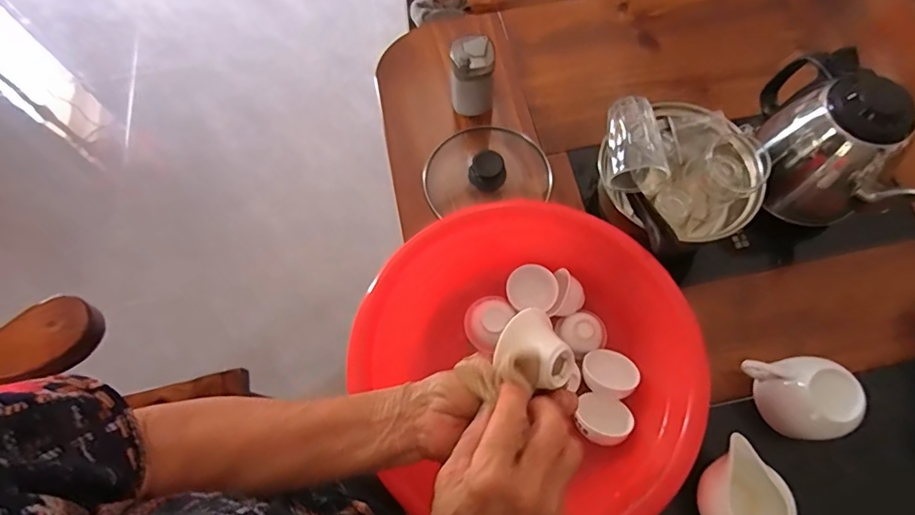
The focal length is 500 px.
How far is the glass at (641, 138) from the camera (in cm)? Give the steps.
Edge pixels: (636, 96), (636, 192)
Physical size ≈ 9.9 cm
Size in pixels = 192 - 96 = 96 px
Distance from the camera = focal length * physical size / size in pixels = 500 * 9.9 / 96 = 51.6 cm
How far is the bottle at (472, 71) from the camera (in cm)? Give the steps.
Edge pixels: (472, 35), (472, 117)
Physical size ≈ 10.2 cm
Size in pixels = 117 - 35 = 82 px
Distance from the camera = focal length * physical size / size in pixels = 500 * 10.2 / 82 = 62.2 cm
